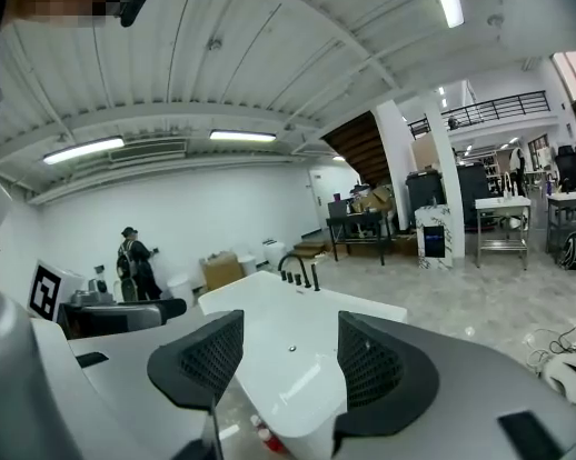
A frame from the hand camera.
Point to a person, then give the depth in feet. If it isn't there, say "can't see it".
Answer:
(x=137, y=260), 7.1 feet
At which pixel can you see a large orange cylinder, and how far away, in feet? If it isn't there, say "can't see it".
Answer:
can't see it
